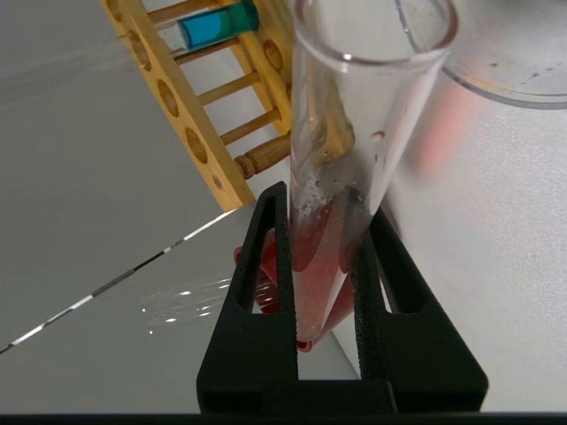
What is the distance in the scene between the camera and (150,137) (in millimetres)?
409

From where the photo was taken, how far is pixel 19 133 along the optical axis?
1.192 ft

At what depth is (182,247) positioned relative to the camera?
1.359ft

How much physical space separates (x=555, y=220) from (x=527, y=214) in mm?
11

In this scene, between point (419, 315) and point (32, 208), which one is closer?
point (419, 315)

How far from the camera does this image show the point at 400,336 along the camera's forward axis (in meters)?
0.076

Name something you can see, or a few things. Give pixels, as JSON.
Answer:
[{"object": "tube", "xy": [350, 111]}]

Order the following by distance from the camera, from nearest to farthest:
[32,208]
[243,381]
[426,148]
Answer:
1. [243,381]
2. [426,148]
3. [32,208]

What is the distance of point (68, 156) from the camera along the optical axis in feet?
1.240

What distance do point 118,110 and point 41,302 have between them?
8.08 inches

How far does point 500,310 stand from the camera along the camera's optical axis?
0.217 m

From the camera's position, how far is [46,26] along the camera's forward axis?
1.237ft

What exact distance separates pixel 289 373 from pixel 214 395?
14 mm

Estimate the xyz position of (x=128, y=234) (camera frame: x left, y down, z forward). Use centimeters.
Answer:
(16.1, 2.2, 39.5)

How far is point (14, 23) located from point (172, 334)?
1.140 feet

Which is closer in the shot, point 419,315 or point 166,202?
point 419,315

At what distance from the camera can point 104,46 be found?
0.396 meters

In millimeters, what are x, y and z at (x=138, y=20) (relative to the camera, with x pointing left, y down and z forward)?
(72, -96, 188)
